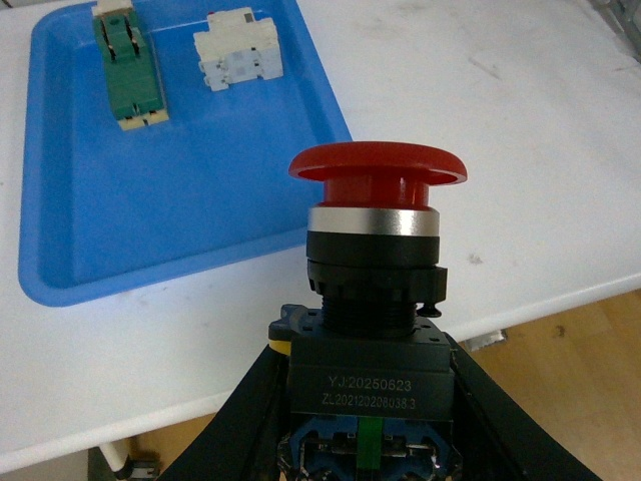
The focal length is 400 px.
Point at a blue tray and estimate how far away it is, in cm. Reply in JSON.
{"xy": [187, 194], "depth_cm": 34.1}
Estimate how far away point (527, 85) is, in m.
0.405
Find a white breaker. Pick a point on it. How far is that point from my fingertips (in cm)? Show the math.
Where the fingertips would meet: pixel (355, 330), depth: about 10.2 cm
White breaker: pixel (238, 50), depth: about 36.5 cm
Ahead = object depth - fingertip depth = 36.5 - 10.2 = 26.3 cm
Right of the fingertips: about -8.3 cm
Down from the fingertips: about -20.1 cm
Total distance = sqrt(ahead^2 + right^2 + down^2) = sqrt(26.3^2 + (-8.3)^2 + (-20.1)^2) = 34.1 cm
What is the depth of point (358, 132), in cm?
37.5
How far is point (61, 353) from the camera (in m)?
0.289
